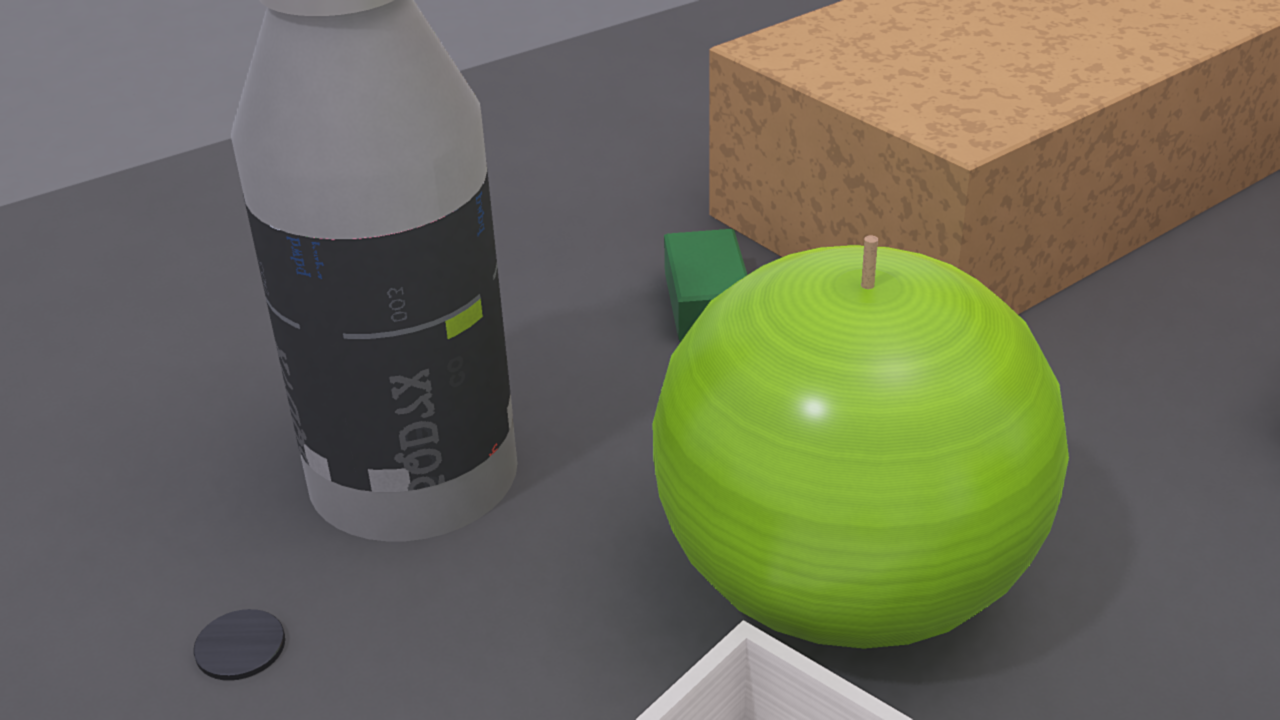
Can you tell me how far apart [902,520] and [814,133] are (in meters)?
0.16

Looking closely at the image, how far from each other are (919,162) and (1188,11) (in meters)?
0.12

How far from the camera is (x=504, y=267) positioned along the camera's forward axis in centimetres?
42.2

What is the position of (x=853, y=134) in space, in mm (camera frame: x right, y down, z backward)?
(56, -59, -375)

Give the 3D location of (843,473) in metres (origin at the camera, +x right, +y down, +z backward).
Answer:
(0.036, 0.020, -0.250)

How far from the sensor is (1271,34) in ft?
1.35

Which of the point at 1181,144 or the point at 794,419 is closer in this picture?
the point at 794,419

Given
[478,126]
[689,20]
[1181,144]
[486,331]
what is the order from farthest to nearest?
[689,20], [1181,144], [486,331], [478,126]

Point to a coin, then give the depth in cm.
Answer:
(239, 644), 29.9 cm

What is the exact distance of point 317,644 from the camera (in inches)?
11.87

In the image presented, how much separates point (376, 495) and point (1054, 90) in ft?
0.68

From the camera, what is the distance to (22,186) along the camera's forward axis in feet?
7.30

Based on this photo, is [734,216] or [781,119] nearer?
[781,119]

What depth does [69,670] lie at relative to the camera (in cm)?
29.8

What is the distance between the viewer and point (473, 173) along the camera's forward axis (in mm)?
290

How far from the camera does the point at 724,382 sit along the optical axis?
0.866ft

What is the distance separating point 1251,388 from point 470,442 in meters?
0.20

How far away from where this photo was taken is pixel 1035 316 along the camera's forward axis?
39.3 cm
